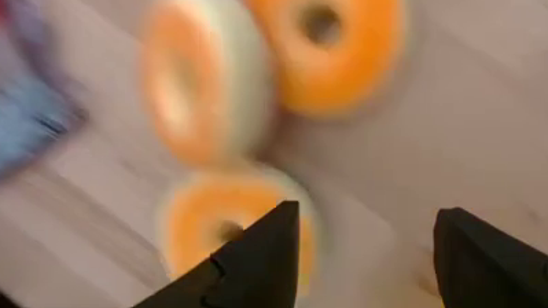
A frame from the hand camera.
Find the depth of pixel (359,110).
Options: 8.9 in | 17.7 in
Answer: 8.9 in
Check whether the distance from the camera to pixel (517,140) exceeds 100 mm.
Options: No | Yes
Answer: Yes
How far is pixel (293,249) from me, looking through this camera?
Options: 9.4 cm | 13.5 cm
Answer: 9.4 cm
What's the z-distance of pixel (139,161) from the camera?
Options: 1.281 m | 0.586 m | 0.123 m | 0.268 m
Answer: 0.268 m
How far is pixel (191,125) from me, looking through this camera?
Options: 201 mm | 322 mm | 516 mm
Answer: 201 mm
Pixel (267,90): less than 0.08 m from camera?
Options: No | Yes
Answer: No
